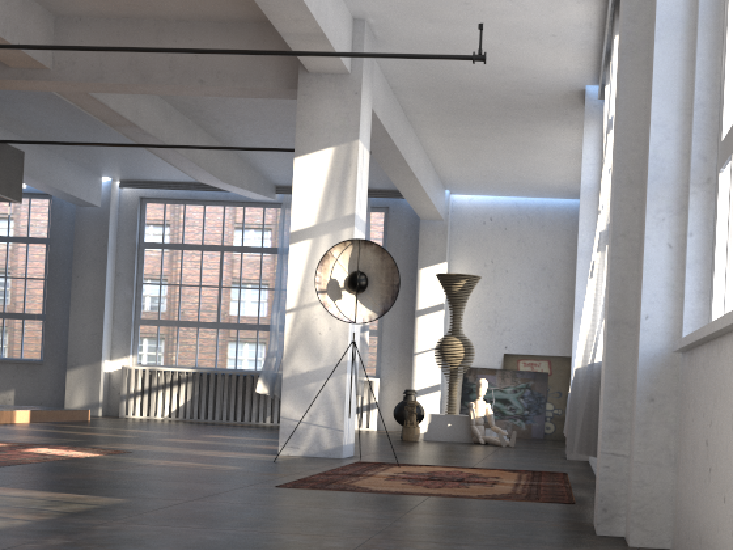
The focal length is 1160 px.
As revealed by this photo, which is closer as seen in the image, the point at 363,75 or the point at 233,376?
the point at 363,75

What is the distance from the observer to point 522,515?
588 centimetres

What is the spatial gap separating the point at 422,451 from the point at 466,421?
3215mm

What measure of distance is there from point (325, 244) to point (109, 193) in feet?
33.9

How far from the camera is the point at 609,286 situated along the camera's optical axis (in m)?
5.22

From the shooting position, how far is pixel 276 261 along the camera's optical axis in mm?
19881

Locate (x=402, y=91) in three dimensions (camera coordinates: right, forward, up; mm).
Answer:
(410, 13143, 2026)

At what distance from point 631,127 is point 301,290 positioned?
5683 mm

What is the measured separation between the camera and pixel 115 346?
2023 centimetres

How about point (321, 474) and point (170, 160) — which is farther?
point (170, 160)

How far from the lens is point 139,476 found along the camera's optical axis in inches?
291

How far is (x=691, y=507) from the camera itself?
4.01 m

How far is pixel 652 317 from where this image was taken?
4.81 meters

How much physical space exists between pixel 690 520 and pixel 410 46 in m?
8.11

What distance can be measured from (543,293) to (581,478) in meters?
10.2

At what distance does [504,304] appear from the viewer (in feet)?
62.9

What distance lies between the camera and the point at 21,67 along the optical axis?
11.4 metres

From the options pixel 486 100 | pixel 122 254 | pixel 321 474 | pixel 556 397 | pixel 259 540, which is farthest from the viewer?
pixel 122 254

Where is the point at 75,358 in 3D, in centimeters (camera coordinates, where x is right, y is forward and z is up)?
(-485, 1995, -142)

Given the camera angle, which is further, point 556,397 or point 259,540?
point 556,397

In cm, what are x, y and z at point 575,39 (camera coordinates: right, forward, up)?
(194, 1087, 217)

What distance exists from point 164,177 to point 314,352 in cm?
981

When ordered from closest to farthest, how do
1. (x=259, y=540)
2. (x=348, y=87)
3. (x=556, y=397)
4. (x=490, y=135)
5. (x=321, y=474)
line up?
(x=259, y=540)
(x=321, y=474)
(x=348, y=87)
(x=490, y=135)
(x=556, y=397)
